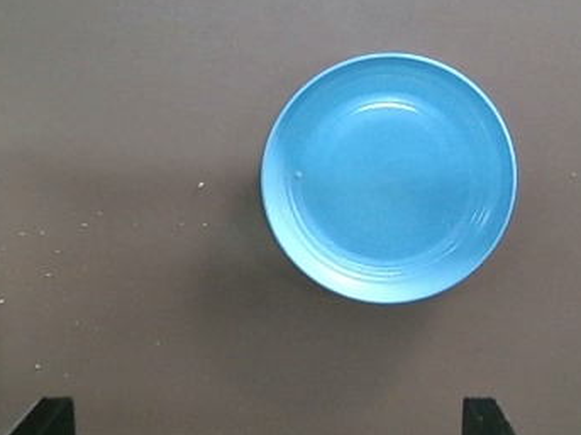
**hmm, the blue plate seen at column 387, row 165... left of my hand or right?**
right

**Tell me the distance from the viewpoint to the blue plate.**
~0.527 m

